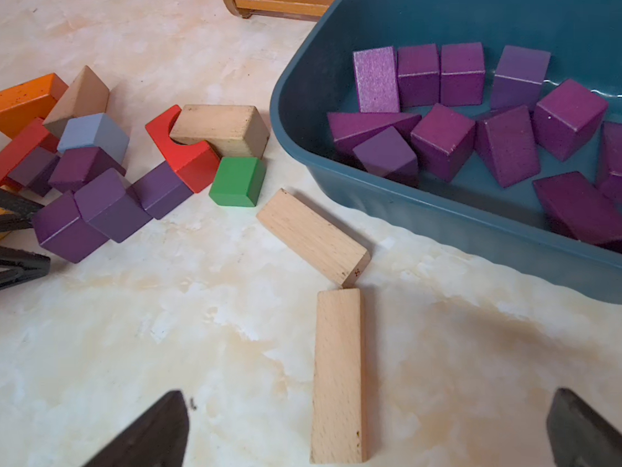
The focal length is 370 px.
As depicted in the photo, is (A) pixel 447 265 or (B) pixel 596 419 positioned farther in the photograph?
(A) pixel 447 265

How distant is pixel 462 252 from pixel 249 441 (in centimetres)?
14.8

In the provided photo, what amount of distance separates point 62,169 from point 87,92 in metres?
0.09

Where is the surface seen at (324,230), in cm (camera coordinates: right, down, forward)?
(1.0, -0.2, 22.9)

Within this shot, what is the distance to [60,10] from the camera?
0.48 metres

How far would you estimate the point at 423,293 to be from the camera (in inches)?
8.25

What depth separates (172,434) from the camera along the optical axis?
3.99 inches

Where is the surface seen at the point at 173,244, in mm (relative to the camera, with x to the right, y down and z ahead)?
(-92, 6, 275)

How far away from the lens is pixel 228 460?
205mm

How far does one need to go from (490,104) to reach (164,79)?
0.964ft

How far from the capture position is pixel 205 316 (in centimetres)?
24.4

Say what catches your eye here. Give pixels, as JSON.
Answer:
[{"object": "teal storage bin", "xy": [520, 249]}]

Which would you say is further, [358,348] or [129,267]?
[129,267]

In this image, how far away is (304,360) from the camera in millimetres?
214

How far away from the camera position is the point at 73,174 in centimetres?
28.9

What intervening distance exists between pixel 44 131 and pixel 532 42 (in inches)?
15.44

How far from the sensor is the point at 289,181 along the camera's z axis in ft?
0.89

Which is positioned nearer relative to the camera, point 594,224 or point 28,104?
point 594,224
